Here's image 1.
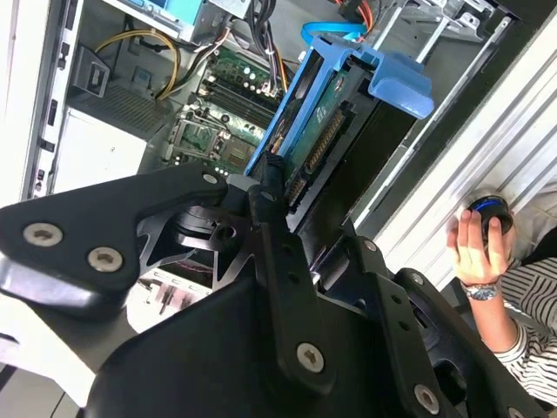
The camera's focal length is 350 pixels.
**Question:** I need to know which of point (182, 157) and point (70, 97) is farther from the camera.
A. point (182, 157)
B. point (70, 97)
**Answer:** A. point (182, 157)

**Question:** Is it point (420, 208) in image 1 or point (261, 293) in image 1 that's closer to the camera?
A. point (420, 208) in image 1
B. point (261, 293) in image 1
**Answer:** B. point (261, 293) in image 1

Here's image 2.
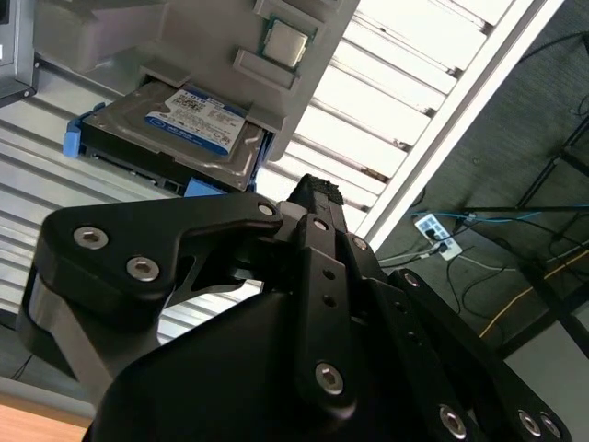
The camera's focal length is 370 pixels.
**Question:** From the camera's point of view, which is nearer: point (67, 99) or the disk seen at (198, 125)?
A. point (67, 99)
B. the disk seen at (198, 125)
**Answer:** B. the disk seen at (198, 125)

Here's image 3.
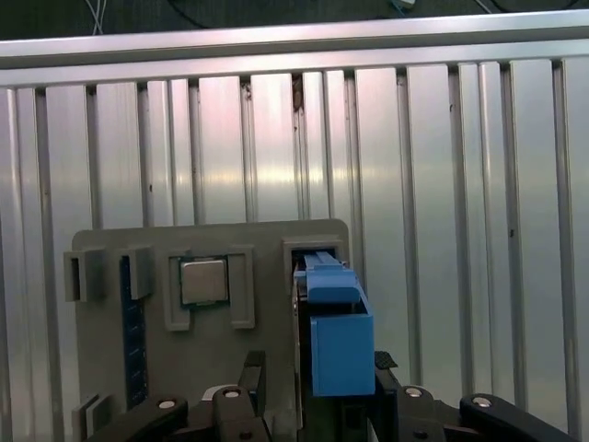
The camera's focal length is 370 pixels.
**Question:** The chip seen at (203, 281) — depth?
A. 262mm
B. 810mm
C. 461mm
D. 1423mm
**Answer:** A. 262mm

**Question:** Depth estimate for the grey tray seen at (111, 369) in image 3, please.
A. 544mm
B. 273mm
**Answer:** B. 273mm

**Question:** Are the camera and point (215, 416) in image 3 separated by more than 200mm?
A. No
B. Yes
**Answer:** A. No

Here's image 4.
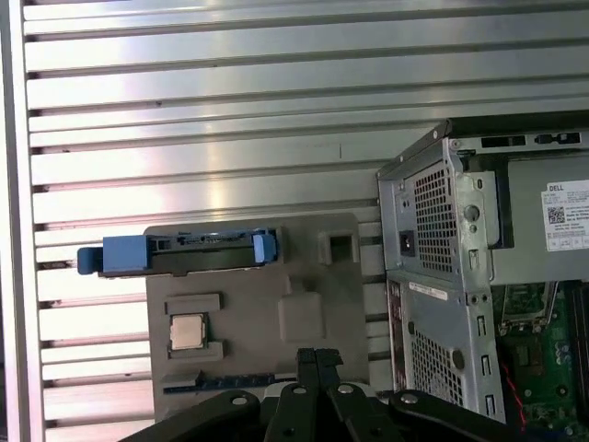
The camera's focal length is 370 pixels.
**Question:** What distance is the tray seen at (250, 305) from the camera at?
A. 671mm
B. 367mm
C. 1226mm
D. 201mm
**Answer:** B. 367mm

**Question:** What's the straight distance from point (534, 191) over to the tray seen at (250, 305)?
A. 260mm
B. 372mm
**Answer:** A. 260mm

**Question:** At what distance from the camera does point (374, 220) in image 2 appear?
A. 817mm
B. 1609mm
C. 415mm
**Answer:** C. 415mm

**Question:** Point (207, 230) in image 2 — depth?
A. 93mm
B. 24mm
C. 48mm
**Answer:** A. 93mm

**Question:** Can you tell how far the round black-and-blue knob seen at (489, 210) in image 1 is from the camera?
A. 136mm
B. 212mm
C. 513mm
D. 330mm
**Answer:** C. 513mm

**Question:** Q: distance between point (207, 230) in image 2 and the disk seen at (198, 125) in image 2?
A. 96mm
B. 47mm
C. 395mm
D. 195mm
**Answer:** D. 195mm

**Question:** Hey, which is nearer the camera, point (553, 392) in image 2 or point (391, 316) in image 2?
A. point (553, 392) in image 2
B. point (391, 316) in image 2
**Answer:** B. point (391, 316) in image 2

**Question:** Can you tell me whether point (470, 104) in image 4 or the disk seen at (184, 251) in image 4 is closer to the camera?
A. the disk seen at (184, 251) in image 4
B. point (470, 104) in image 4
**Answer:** A. the disk seen at (184, 251) in image 4

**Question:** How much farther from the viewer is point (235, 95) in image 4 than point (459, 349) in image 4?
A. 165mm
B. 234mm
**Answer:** A. 165mm

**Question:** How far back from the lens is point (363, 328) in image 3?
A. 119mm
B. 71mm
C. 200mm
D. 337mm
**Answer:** A. 119mm

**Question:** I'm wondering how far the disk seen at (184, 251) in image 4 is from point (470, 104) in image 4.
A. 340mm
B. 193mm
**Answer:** A. 340mm

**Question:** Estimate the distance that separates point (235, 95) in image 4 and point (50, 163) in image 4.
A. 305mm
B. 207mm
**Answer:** B. 207mm

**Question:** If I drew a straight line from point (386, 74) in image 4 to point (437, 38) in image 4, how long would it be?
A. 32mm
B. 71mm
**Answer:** B. 71mm

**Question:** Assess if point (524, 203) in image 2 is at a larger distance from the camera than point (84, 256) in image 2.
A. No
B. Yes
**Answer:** B. Yes

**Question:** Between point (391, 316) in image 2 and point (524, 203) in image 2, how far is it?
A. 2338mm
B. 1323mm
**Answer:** B. 1323mm

